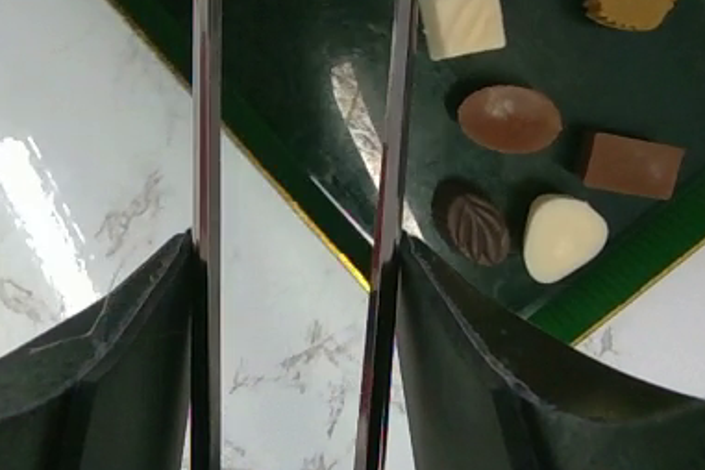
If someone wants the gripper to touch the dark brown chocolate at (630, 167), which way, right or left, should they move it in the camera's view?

right

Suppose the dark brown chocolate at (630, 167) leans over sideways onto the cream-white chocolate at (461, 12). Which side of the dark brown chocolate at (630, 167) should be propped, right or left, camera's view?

left

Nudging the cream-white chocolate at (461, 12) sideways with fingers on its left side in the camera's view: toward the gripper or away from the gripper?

away from the gripper

